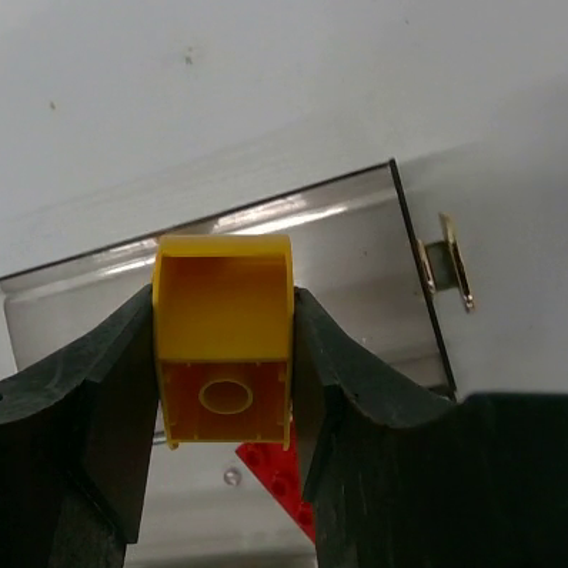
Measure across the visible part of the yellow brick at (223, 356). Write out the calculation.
True size ≈ 5.3 cm
Edges: (223, 236), (223, 441)
Size in pixels = 441 - 236 = 205 px
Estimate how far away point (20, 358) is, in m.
0.306
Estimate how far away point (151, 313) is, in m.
0.127
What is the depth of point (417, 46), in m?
0.248
